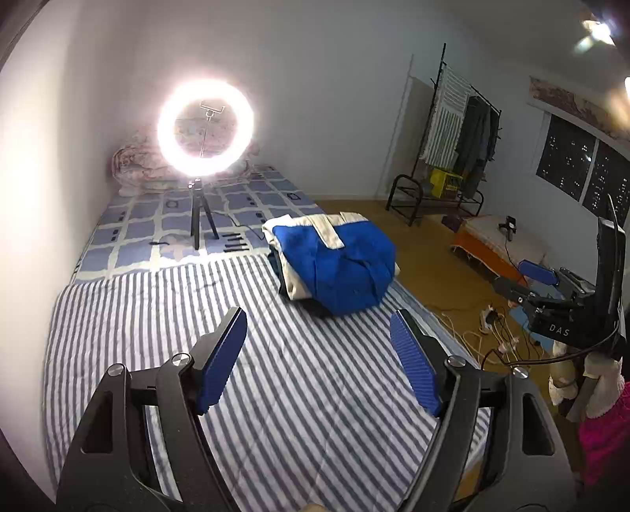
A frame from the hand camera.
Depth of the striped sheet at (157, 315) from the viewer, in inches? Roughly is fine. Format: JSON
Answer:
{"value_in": 17}
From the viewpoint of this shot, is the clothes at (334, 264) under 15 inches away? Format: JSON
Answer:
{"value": false}
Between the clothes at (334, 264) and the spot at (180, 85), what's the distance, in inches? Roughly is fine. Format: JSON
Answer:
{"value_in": 51}
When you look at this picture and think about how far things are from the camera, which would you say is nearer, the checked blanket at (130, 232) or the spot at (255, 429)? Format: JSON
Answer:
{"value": "spot at (255, 429)"}
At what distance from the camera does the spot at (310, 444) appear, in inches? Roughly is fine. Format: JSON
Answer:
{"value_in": 11}
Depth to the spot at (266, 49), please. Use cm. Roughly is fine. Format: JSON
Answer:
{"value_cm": 107}
